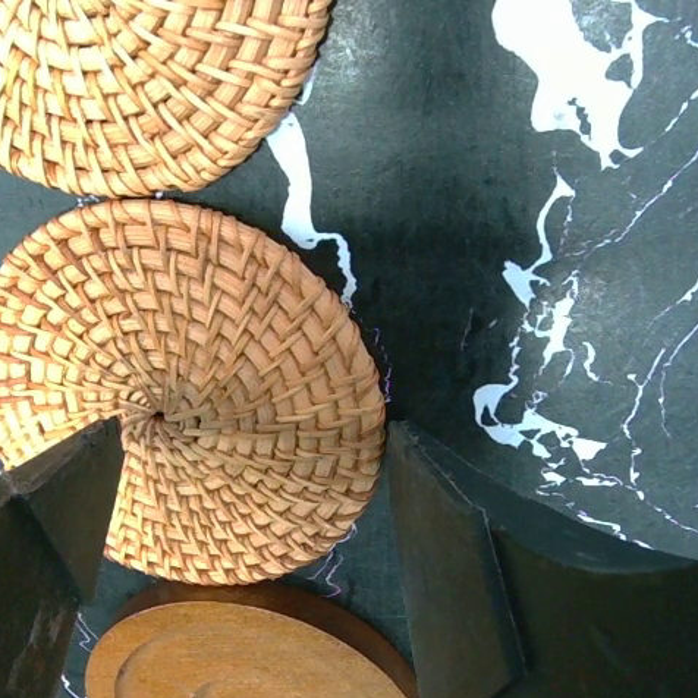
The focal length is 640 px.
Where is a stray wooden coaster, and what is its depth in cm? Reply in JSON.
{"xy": [255, 644], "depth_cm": 18.3}
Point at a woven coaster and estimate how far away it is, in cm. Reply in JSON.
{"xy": [113, 96], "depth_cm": 12.7}
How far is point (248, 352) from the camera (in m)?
0.144
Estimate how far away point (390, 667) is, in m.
0.176
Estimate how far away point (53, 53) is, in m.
0.125
